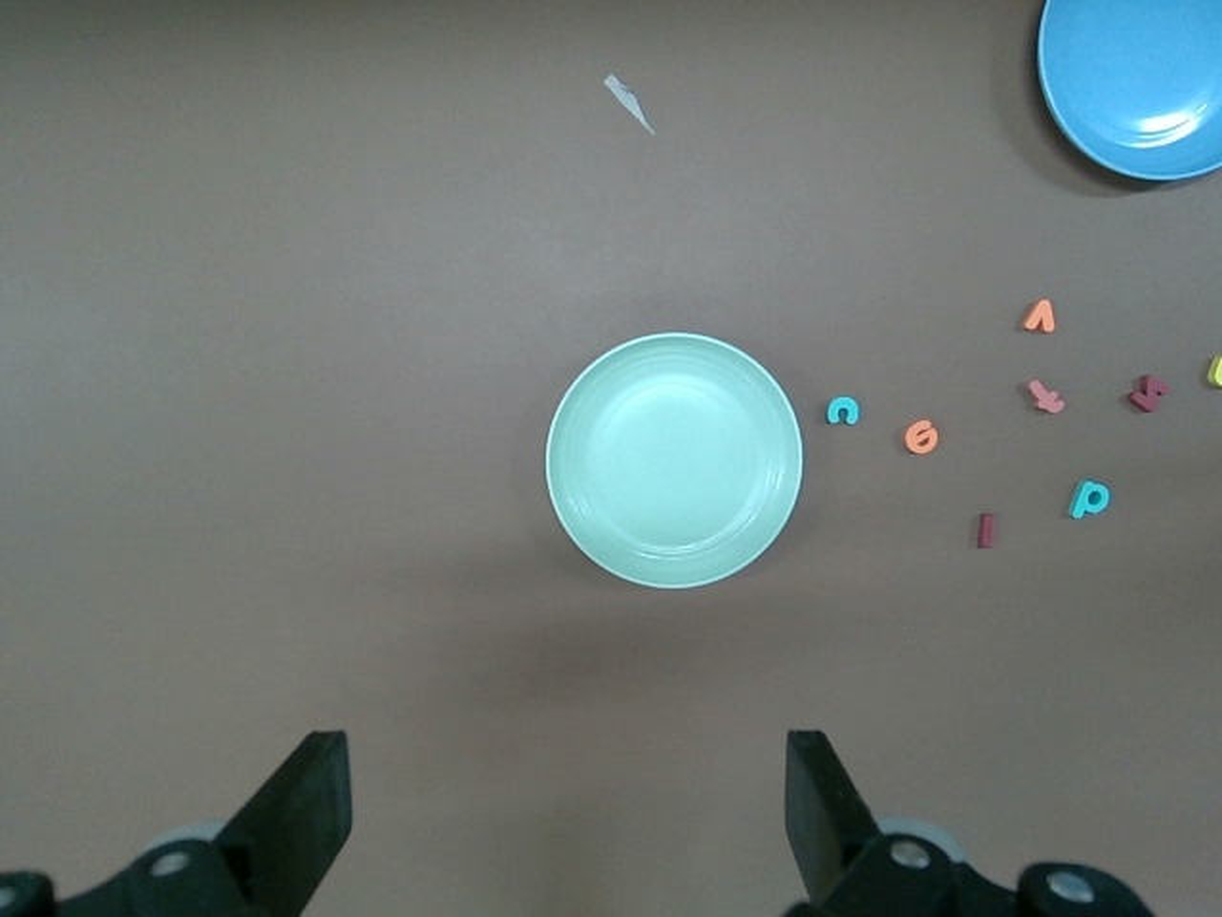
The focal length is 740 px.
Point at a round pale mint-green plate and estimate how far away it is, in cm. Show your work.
Position in the image: (676, 438)
Opposite edges: (674, 333), (674, 587)
Size in pixels = 587 − 333 = 254 px
Physical size ≈ 19.7 cm
Depth = focal length × physical size ÷ size in pixels = 740 × 19.7 ÷ 254 = 57.4 cm
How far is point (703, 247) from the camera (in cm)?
57.5
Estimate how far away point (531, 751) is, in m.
0.622
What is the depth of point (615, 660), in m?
0.613
